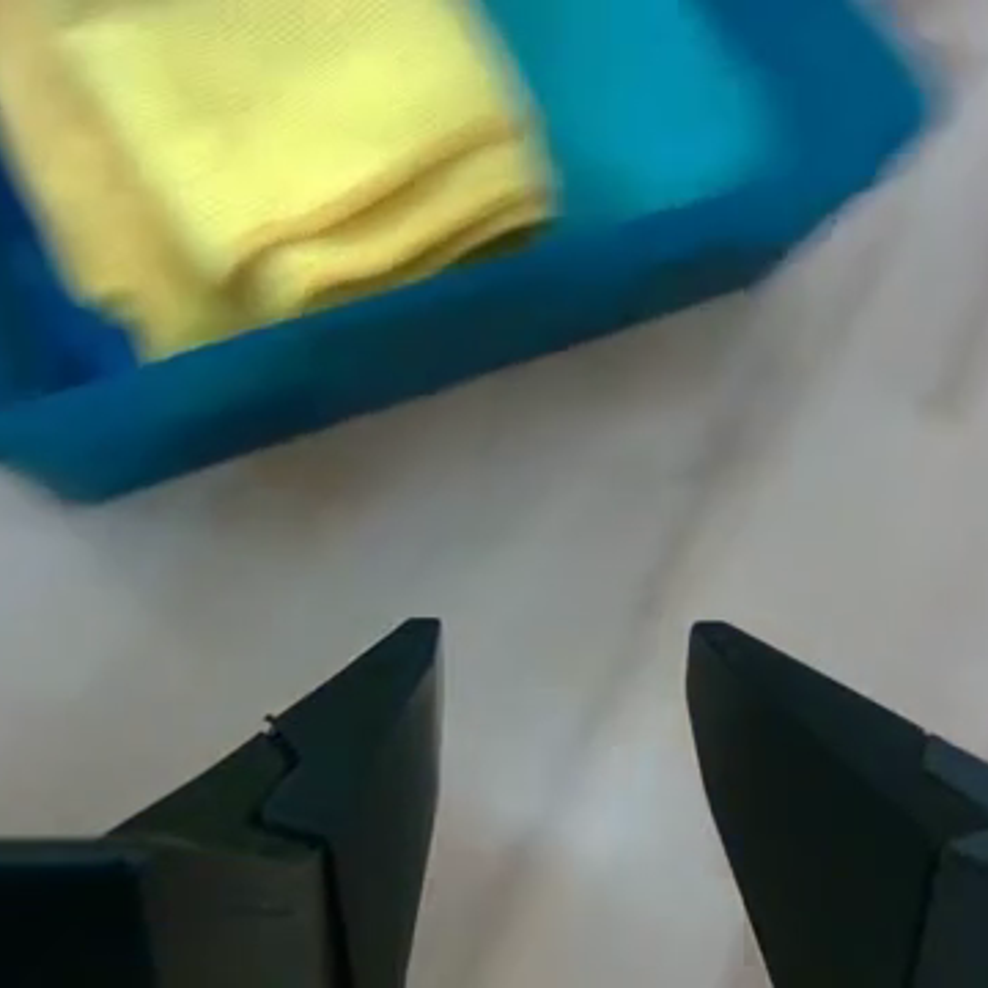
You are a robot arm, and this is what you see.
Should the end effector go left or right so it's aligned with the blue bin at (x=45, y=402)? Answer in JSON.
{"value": "left"}
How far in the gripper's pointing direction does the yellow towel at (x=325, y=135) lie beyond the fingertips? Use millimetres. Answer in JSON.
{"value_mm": 103}
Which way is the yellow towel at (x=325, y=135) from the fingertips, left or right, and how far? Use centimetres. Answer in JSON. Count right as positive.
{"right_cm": -4.4}
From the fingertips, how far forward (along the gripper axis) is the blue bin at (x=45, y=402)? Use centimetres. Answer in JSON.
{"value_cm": 6.6}
